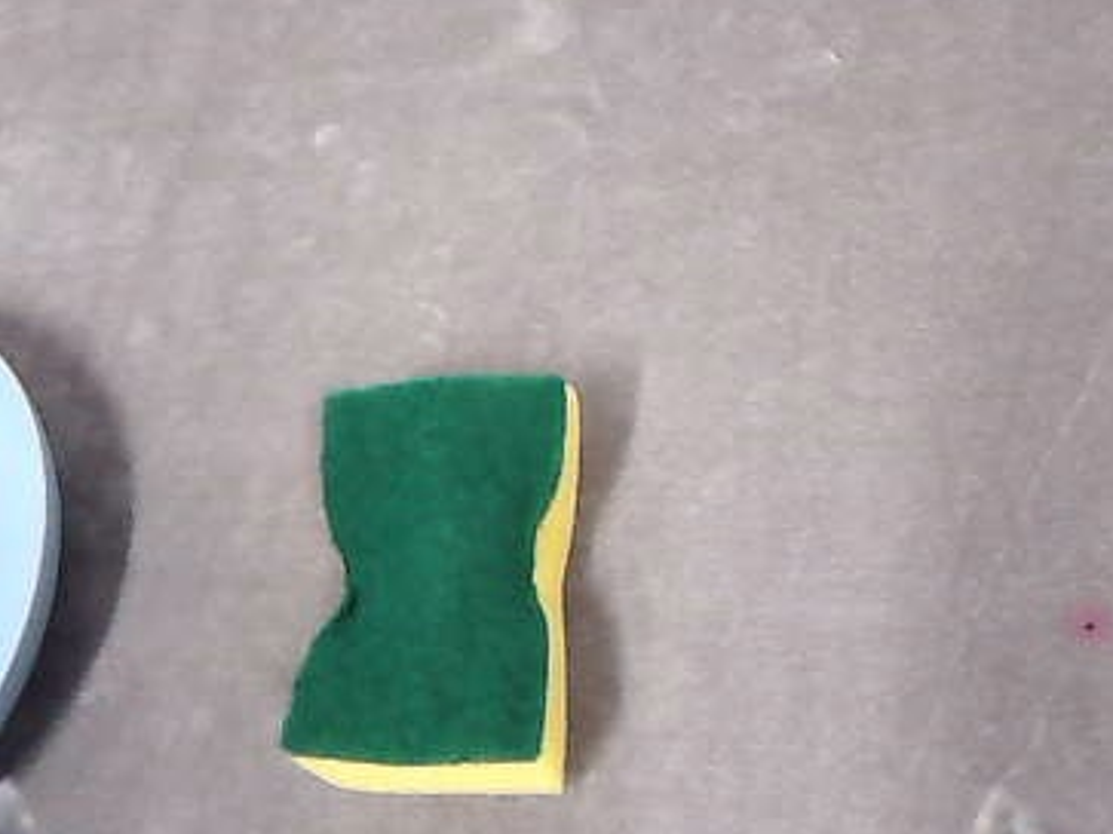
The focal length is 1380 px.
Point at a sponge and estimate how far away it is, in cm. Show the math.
Location: (436, 584)
Endpoints: (422, 792), (441, 378)
Span in pixels = √((441 − 422)² + (792 − 378)²) = 414 px
Physical span ≈ 10.4 cm
Distance = focal length × physical span ÷ span in pixels = 1380 × 10.4 ÷ 414 = 34.7 cm
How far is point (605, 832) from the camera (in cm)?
33.3
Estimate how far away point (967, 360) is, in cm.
34.5
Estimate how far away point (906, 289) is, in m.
0.357
